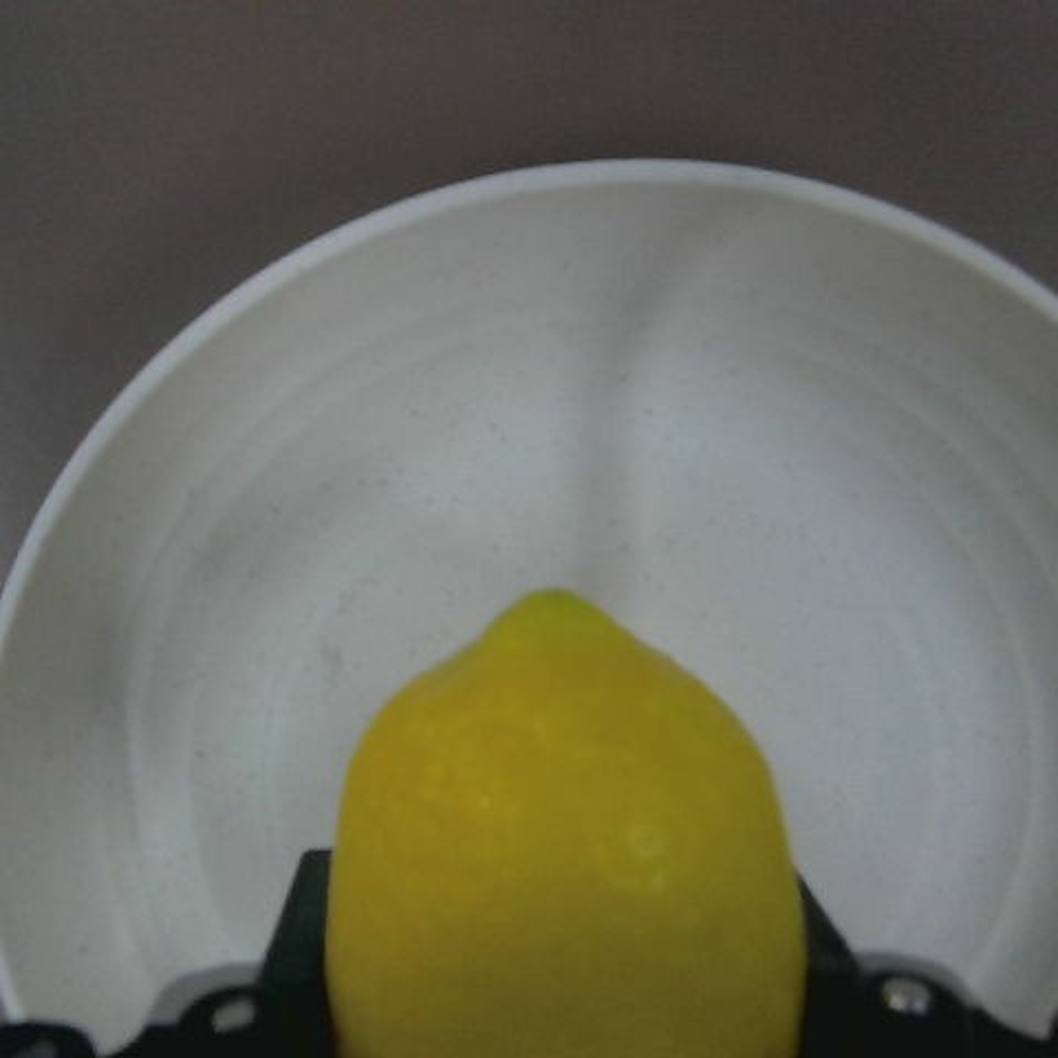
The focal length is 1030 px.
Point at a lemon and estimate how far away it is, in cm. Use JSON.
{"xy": [563, 876], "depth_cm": 10.1}
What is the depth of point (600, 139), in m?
0.163
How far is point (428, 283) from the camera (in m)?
0.150
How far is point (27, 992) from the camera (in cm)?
15.9
